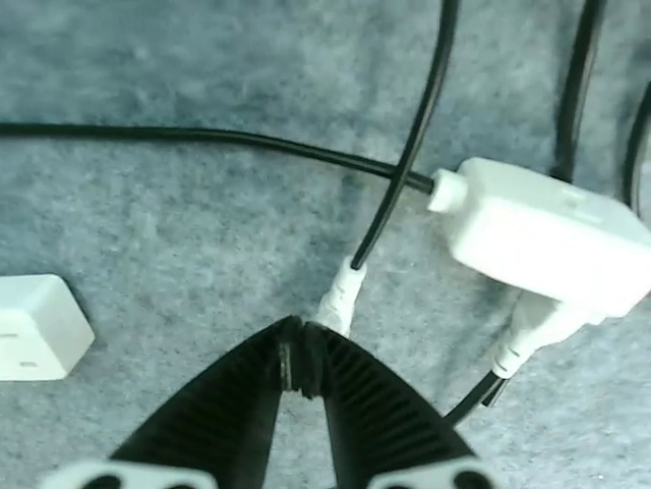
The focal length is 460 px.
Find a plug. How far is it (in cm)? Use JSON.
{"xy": [46, 333], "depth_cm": 13.3}
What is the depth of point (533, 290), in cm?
11.4
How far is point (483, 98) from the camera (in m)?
0.116
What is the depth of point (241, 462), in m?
0.082
